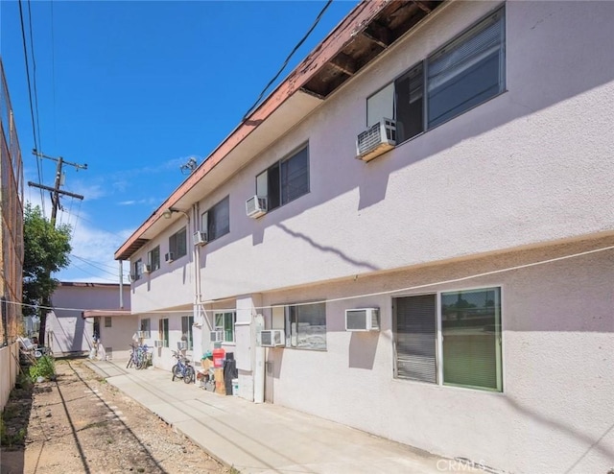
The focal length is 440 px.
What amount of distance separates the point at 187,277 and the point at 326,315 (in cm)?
721

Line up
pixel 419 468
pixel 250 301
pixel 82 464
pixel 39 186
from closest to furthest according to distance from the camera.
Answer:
pixel 419 468 < pixel 82 464 < pixel 250 301 < pixel 39 186

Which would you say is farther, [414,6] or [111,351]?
[111,351]

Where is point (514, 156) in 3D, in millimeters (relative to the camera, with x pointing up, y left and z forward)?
(758, -1965, 4145)

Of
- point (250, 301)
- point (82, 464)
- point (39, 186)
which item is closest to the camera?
point (82, 464)

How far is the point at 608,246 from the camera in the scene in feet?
12.0

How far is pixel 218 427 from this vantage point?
7070 mm

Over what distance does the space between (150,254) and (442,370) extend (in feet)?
51.0

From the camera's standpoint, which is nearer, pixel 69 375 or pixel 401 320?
pixel 401 320

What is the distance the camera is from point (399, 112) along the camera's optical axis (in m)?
5.62

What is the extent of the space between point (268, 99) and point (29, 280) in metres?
19.0

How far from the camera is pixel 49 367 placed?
46.1 ft

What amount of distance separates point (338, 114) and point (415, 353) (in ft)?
12.1

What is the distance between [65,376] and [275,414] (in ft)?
35.7

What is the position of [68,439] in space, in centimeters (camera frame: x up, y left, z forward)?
(-315, 370, 681)

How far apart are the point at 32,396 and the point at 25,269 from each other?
473 inches

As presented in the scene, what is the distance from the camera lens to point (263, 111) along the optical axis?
304 inches

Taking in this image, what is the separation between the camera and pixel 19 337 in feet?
43.5

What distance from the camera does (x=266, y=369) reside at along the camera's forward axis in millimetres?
9156

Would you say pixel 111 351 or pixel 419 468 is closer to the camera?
pixel 419 468

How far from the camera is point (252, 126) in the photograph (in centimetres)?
812

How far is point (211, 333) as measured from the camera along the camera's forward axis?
1244 cm

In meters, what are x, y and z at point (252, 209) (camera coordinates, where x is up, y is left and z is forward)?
(0.56, 1.10, 8.91)
